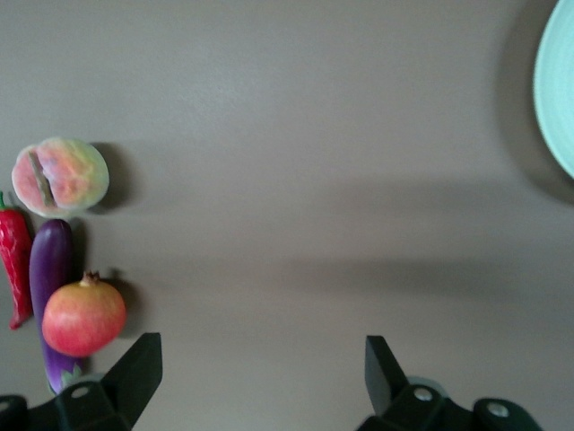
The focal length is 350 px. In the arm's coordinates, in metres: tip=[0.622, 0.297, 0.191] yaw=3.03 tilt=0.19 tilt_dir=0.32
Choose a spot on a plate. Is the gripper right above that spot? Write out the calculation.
Plate: pixel (554, 56)
Where the gripper would land: (309, 239)
Offset right in the picture ≈ 0.199 m
Offset up in the picture ≈ 0.162 m
Picture right, in the arm's axes = (cos(yaw), sin(yaw)) = (cos(3.03), sin(3.03)) = (-0.994, 0.111)
Picture up, in the arm's axes = (-sin(yaw), cos(yaw)) = (-0.111, -0.994)
Move = offset right * picture right + offset up * picture up = 0.199 * (-0.994, 0.111) + 0.162 * (-0.111, -0.994) = (-0.216, -0.139) m
Target = tip + move = (0.622, 0.297) + (-0.216, -0.139) = (0.406, 0.158) m
Length of the move = sqrt((-0.216)^2 + (-0.139)^2) = 0.257 m
Lined up (within 0.02 m)? 0.257 >= 0.02, so no
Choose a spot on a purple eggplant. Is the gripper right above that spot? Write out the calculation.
Purple eggplant: pixel (50, 255)
Where the gripper would land: (309, 239)
Offset right in the picture ≈ -0.269 m
Offset up in the picture ≈ -0.018 m
Picture right, in the arm's axes = (cos(yaw), sin(yaw)) = (cos(3.03), sin(3.03)) = (-0.994, 0.111)
Picture up, in the arm's axes = (-sin(yaw), cos(yaw)) = (-0.111, -0.994)
Move = offset right * picture right + offset up * picture up = -0.269 * (-0.994, 0.111) + (-0.018) * (-0.111, -0.994) = (0.269, -0.012) m
Target = tip + move = (0.622, 0.297) + (0.269, -0.012) = (0.891, 0.285) m
Length of the move = sqrt(0.269^2 + (-0.012)^2) = 0.269 m
Lined up (within 0.02 m)? 0.269 >= 0.02, so no
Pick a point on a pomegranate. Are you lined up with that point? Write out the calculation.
Pomegranate: pixel (84, 313)
Where the gripper would land: (309, 239)
Offset right in the picture ≈ -0.217 m
Offset up in the picture ≈ -0.069 m
Picture right, in the arm's axes = (cos(yaw), sin(yaw)) = (cos(3.03), sin(3.03)) = (-0.994, 0.111)
Picture up, in the arm's axes = (-sin(yaw), cos(yaw)) = (-0.111, -0.994)
Move = offset right * picture right + offset up * picture up = -0.217 * (-0.994, 0.111) + (-0.069) * (-0.111, -0.994) = (0.223, 0.044) m
Target = tip + move = (0.622, 0.297) + (0.223, 0.044) = (0.845, 0.341) m
Length of the move = sqrt(0.223^2 + 0.044^2) = 0.227 m
Lined up (within 0.02 m)? 0.227 >= 0.02, so no
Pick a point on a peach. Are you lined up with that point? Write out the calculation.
Peach: pixel (60, 177)
Where the gripper would land: (309, 239)
Offset right in the picture ≈ -0.217 m
Offset up in the picture ≈ 0.066 m
Picture right, in the arm's axes = (cos(yaw), sin(yaw)) = (cos(3.03), sin(3.03)) = (-0.994, 0.111)
Picture up, in the arm's axes = (-sin(yaw), cos(yaw)) = (-0.111, -0.994)
Move = offset right * picture right + offset up * picture up = -0.217 * (-0.994, 0.111) + 0.066 * (-0.111, -0.994) = (0.208, -0.090) m
Target = tip + move = (0.622, 0.297) + (0.208, -0.090) = (0.830, 0.207) m
Length of the move = sqrt(0.208^2 + (-0.090)^2) = 0.227 m
Lined up (within 0.02 m)? 0.227 >= 0.02, so no
